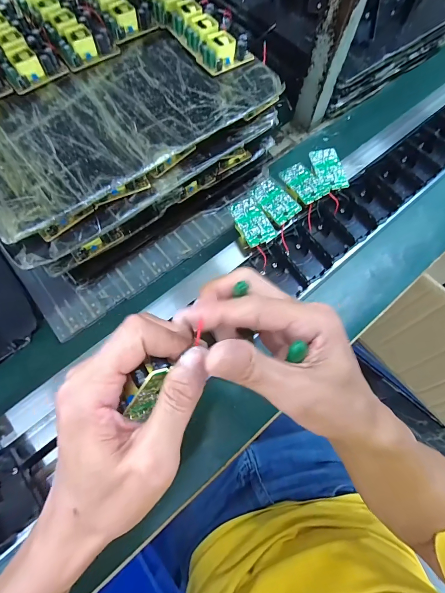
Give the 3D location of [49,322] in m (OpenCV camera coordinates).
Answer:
(-0.231, 0.034, 0.405)

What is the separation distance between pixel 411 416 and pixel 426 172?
2.095 feet

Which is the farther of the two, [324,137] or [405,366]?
[405,366]

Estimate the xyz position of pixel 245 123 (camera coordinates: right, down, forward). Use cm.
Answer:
(2.9, -21.5, 37.6)

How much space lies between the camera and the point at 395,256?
463 millimetres

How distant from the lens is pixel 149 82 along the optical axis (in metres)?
0.35

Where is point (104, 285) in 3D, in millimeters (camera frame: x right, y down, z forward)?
(-166, -15, 425)

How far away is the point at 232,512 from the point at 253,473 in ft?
0.20

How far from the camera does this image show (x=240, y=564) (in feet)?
1.30

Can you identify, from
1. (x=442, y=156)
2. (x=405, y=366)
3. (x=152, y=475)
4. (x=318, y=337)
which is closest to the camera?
(x=152, y=475)

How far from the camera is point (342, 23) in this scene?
0.39 meters

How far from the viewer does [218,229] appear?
45.8cm

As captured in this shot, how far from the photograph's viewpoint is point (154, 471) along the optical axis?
15.0 centimetres

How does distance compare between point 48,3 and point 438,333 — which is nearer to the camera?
point 48,3

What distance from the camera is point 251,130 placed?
373mm

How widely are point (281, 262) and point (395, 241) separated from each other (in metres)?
0.21

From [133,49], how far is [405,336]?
62.8 centimetres

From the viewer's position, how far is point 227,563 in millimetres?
407

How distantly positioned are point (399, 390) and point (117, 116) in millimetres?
827

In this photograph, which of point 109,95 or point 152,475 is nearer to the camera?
point 152,475

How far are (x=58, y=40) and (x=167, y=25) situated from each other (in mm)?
133

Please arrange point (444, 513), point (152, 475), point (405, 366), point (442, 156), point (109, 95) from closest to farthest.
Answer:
point (152, 475) < point (444, 513) < point (109, 95) < point (442, 156) < point (405, 366)

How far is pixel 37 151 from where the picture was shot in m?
0.32
